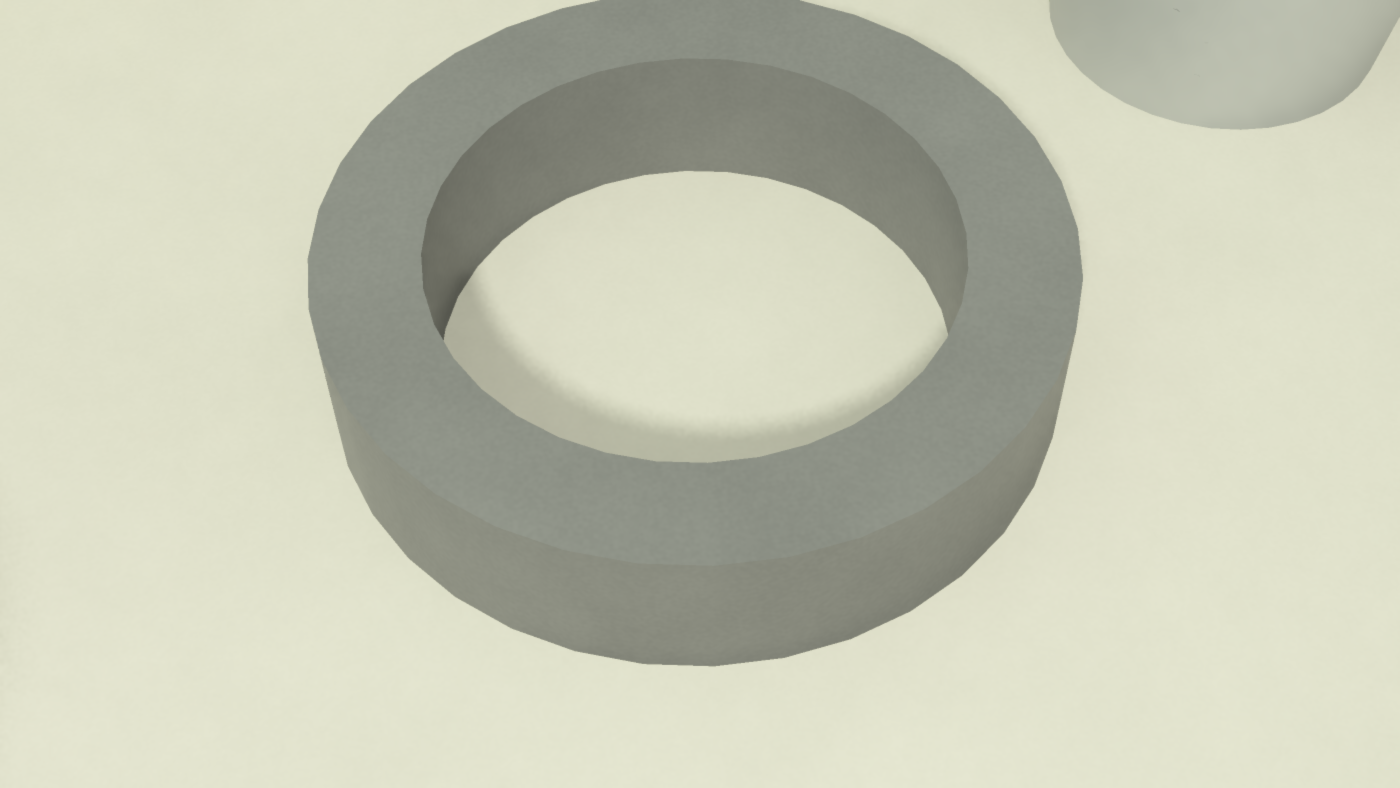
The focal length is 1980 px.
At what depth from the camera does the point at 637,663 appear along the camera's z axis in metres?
0.261

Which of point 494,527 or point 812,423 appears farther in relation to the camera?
point 812,423

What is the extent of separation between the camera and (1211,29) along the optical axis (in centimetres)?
30.4

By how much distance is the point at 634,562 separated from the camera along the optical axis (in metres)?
0.243

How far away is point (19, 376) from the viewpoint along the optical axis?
292 mm

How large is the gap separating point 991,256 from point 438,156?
3.18 inches

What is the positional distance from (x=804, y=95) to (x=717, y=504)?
80 mm

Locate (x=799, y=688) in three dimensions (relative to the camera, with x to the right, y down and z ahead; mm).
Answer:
(13, 39, 259)

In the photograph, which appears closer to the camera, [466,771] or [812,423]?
[466,771]

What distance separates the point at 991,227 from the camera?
277mm

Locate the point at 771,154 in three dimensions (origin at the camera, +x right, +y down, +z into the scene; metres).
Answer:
(0.011, -0.038, 0.312)

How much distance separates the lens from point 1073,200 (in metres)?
0.313

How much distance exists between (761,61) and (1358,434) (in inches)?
4.06

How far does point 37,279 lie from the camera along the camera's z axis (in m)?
0.304

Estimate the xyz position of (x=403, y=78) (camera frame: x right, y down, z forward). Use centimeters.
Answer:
(-5.0, -5.3, 33.2)

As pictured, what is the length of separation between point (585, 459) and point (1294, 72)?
0.137m

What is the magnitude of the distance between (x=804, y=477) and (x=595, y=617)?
3.3cm

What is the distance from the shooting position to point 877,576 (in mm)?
254

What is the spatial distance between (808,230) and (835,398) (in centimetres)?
3.4

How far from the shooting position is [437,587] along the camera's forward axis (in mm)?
269
